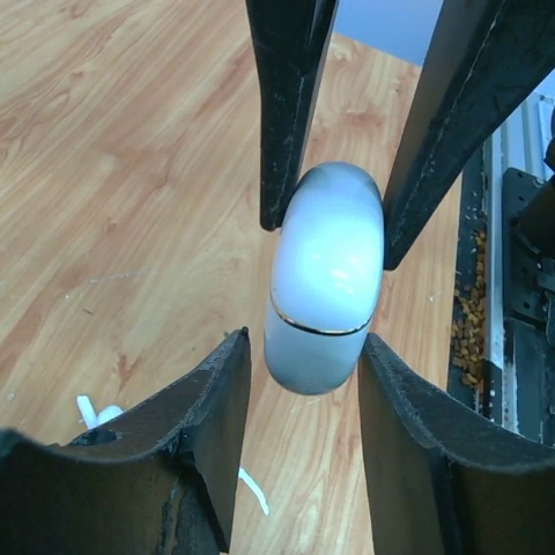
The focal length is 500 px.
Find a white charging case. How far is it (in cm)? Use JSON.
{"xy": [327, 266], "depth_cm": 9.3}
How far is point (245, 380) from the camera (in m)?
0.131
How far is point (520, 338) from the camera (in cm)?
39.8
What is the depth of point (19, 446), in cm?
3.4
